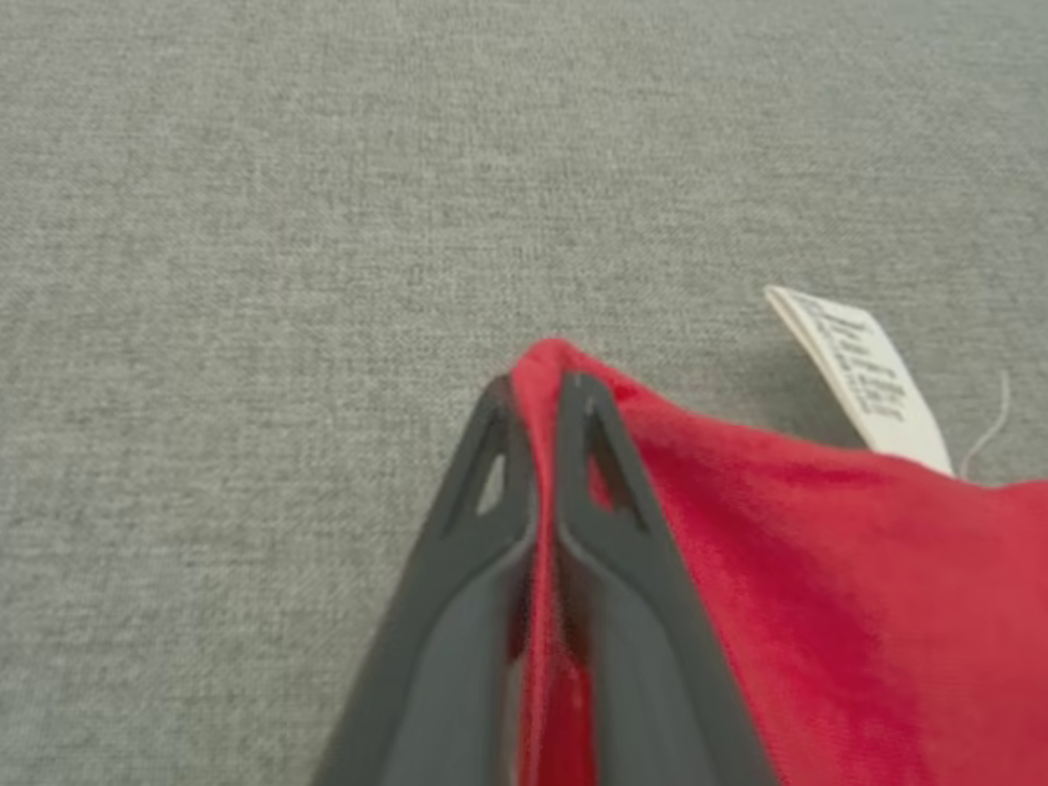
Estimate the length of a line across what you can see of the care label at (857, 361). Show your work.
True size ≈ 3.2 cm
Edge pixels: (809, 292), (931, 469)
Size in the image = √((931 - 809)² + (469 - 292)²) = 215 px
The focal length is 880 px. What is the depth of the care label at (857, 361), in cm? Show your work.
Depth = focal length × true size / size in the image = 880 × 3.2 / 215 = 13.1 cm
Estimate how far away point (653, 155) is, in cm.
17.6
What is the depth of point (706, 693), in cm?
6.5
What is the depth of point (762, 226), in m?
0.164
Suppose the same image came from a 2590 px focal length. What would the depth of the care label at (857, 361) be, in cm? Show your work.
Depth = focal length × true size / size in the image = 2590 × 3.2 / 215 = 38.5 cm
